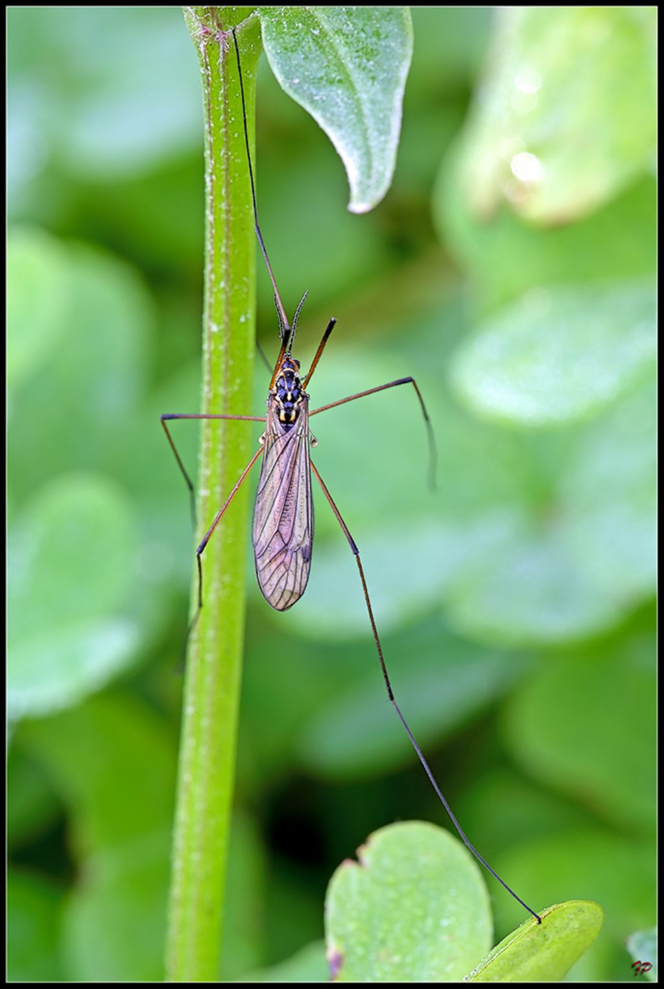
From where this photo was taken, how far away is the crane fly? (Unit: cm)
=> 12 cm
So is the surface at <640, 546> further from the camera than 9 cm, would you say? (Y/N)
=> Y
is the surface at <543, 455> behind the green plant stem depth-wise
(Y/N)
=> Y
What distance separates the surface at <513, 268> from the camera? (Unit: cm)
=> 15 cm
distance from camera to the surface at <620, 495>? (Unit: cm)
=> 14 cm
